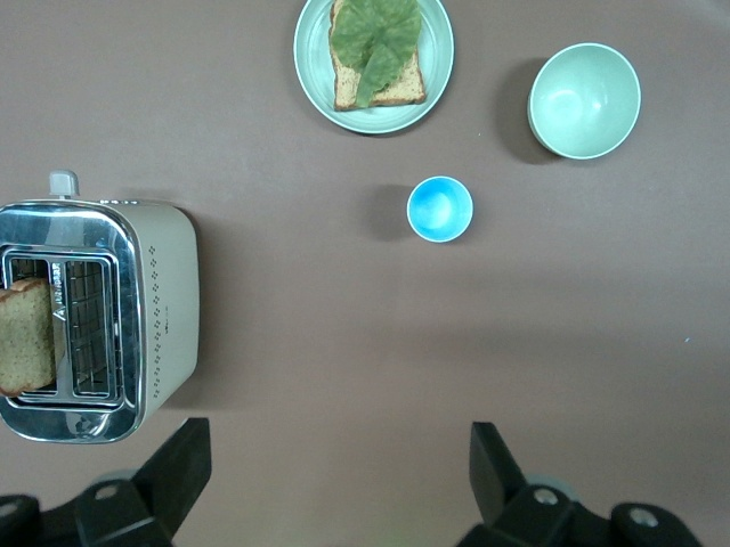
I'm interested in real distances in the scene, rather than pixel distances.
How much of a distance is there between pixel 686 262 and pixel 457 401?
37.7 centimetres

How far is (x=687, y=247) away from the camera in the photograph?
2.013 ft

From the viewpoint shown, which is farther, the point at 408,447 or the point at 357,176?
the point at 408,447

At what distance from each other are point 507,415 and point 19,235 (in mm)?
628

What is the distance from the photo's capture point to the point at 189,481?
0.444 feet

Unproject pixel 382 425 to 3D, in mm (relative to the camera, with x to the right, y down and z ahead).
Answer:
(21, 216, 647)

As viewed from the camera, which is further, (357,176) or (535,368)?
(535,368)

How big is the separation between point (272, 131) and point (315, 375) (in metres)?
0.34

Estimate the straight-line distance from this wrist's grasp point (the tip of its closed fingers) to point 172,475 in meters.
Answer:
0.06

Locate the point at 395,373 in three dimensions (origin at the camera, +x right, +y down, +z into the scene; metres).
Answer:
(0.038, 0.136, 0.635)

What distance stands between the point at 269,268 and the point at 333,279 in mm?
89

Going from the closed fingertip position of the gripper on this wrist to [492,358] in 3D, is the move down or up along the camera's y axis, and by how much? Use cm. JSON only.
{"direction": "down", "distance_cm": 5.3}

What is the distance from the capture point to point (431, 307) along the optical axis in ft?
2.04

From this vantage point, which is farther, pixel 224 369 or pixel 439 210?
pixel 224 369

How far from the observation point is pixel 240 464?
65.3cm

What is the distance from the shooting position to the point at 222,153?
58.2cm

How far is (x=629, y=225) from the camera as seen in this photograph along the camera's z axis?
60.7 cm

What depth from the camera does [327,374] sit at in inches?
24.94

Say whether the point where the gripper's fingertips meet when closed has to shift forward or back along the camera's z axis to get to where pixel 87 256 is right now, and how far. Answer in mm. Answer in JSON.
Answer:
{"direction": "forward", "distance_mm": 254}

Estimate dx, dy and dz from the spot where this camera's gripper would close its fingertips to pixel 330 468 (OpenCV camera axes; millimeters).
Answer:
(-47, 222, 492)

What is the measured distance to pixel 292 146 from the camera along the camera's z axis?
0.58 metres

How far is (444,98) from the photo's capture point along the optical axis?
57.8cm

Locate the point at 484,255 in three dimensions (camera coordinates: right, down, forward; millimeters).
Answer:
(160, -31, 611)

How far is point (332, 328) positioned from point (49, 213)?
13.87 inches

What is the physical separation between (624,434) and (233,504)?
1.961 ft
